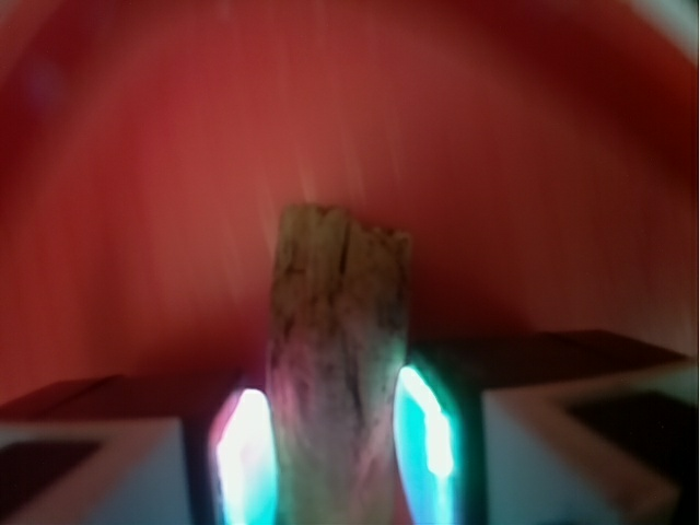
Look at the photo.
(1) Give the 3D distance separating pixel column 270, row 71 and the red tray seen at column 131, row 164. [centimetres] Digits only.
Solution: 3.9
(2) Let me know the depth of pixel column 98, row 243. [centimetres] Digits only.
Solution: 8.4
(3) Report the depth value at the red tray seen at column 131, row 164. [centimetres] Digits only.
Solution: 8.2
(4) What's the depth to pixel column 270, row 71? [centimetres] Digits only.
Solution: 7.9
(5) Straight-line distance, pixel column 398, row 66 to pixel column 422, row 154? [centimetres] Digits only.
Solution: 2.0
(6) Report the depth value at pixel column 33, row 253. [centimetres] Digits only.
Solution: 8.4
(7) Check whether the distance from the camera to pixel column 224, row 141 exceeds 20 cm. Reply YES or NO.
Solution: NO
(8) How far away from the viewer does pixel column 465, row 60 sit? [centimetres] Digits only.
Solution: 7.8
